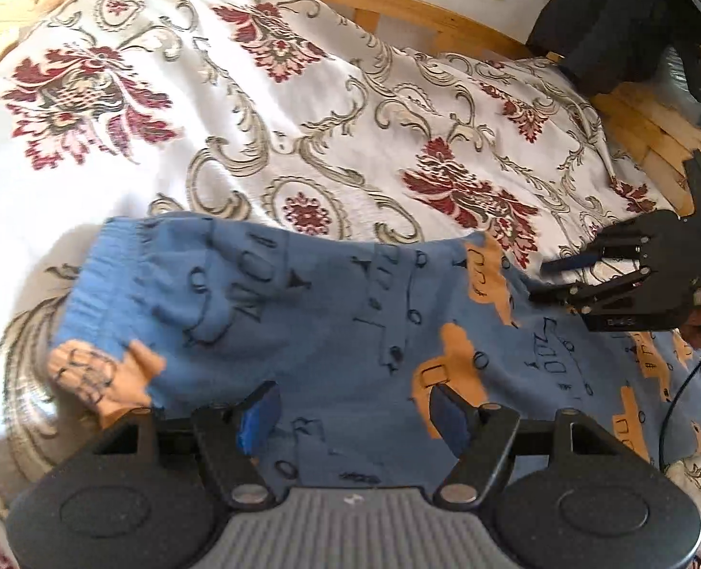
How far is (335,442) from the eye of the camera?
13.9cm

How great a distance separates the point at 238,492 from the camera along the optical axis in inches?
2.19

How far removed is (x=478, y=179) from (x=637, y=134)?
530 mm

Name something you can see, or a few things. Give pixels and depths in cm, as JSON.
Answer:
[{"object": "blue pants", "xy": [303, 317], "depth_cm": 16.2}, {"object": "white bedspread", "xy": [303, 92], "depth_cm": 33.4}]

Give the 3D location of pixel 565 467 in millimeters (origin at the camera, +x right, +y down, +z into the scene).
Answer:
(44, 37, 56)

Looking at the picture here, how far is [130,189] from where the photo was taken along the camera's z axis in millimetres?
172

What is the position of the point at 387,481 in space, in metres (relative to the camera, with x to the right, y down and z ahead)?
(0.015, 0.082, 0.133)

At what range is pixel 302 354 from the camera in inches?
6.24

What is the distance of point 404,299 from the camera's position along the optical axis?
19.9 cm

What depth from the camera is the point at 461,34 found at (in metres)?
0.598

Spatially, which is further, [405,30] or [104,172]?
[405,30]

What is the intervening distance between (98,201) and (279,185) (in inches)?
5.61

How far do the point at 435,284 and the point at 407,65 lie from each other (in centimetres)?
35.0

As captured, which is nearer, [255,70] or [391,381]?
[391,381]

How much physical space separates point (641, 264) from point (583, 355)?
0.269 ft

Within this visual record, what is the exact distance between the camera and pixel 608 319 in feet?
0.632

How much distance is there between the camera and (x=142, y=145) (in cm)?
18.7

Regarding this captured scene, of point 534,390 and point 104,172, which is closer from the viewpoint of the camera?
point 104,172
